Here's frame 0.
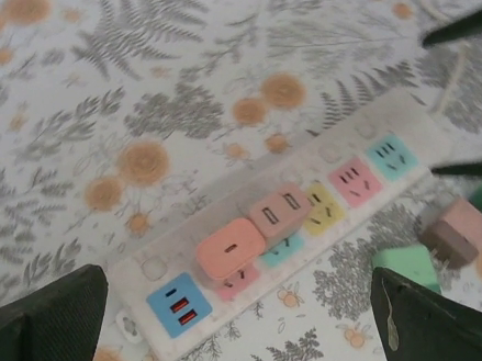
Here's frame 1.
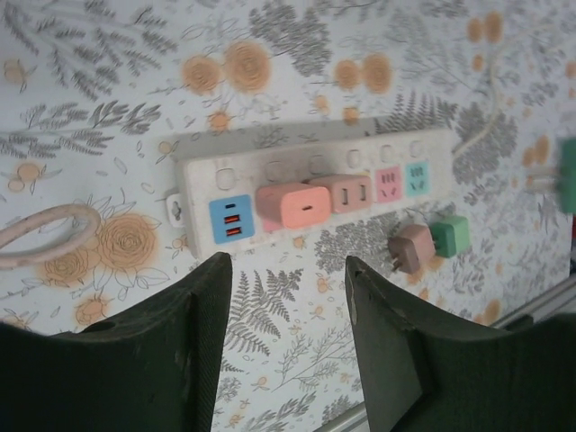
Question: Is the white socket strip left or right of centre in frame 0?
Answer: left

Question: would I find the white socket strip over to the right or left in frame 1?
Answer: right

